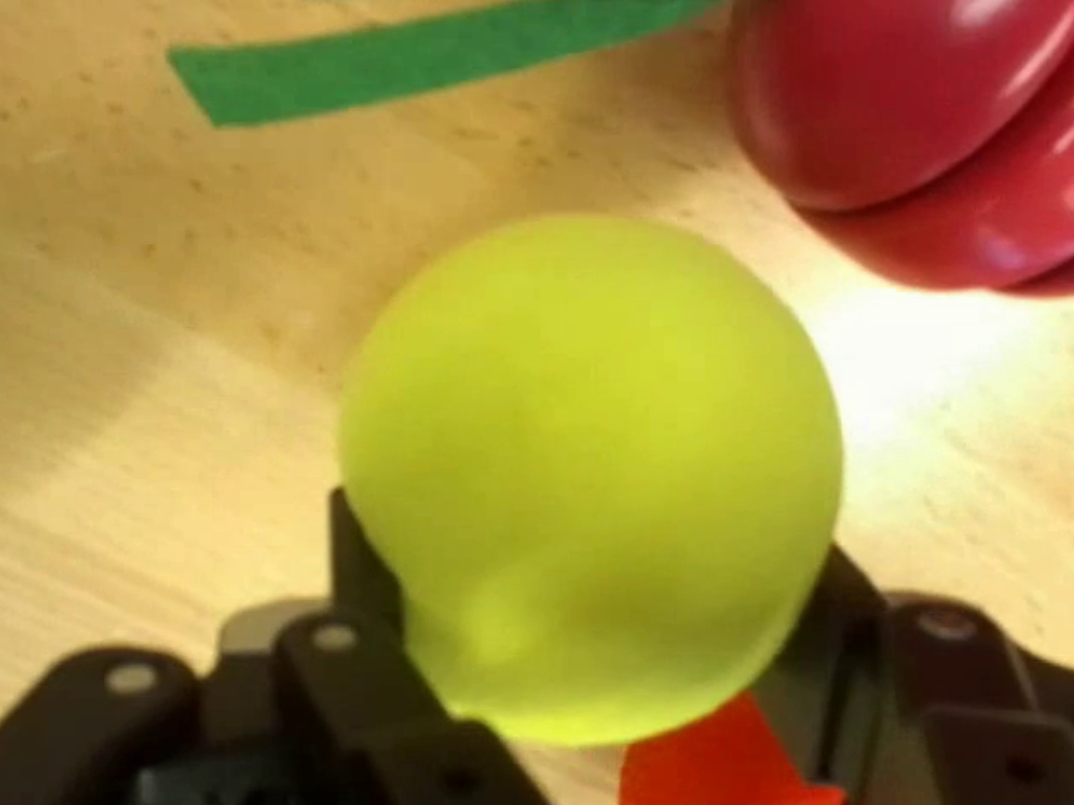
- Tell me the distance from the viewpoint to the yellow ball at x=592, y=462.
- 13.5 centimeters.
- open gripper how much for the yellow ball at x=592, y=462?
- 5.4 centimeters.
